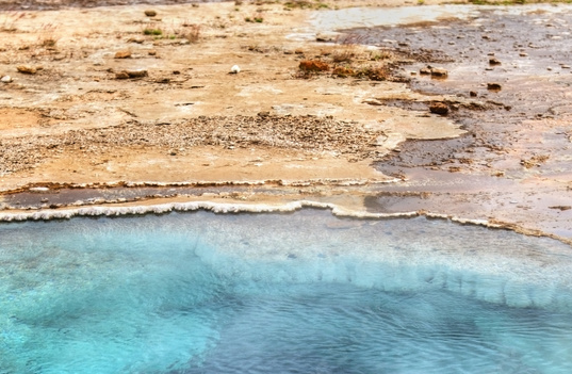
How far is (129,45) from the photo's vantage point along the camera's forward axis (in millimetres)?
11501

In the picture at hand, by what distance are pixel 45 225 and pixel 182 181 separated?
101cm

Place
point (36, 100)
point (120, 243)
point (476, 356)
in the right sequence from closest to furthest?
point (476, 356)
point (120, 243)
point (36, 100)

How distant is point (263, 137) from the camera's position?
799cm

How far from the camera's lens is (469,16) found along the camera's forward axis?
1396 centimetres

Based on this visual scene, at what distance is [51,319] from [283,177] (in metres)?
2.24

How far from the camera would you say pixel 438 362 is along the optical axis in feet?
15.9

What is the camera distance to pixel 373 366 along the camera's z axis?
15.8 feet

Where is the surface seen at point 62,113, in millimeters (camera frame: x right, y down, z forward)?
(-1810, -595, 8746)

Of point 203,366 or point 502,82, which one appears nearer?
point 203,366

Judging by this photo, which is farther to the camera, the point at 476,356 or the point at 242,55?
the point at 242,55

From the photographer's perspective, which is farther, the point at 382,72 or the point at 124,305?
the point at 382,72

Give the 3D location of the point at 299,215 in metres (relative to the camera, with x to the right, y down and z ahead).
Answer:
(0.09, 0.18, 6.53)

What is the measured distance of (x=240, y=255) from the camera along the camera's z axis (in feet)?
19.9

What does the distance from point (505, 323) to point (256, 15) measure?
898cm

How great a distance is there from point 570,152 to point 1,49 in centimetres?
631

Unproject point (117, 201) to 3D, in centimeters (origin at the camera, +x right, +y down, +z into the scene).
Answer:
(-106, 10, 677)

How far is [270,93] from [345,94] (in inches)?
26.2

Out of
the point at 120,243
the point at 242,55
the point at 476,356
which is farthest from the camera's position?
the point at 242,55

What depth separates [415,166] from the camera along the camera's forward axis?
7.37 m

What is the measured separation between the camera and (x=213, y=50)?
1121 centimetres

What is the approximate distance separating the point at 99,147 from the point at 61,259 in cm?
194

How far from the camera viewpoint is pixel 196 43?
1163 cm
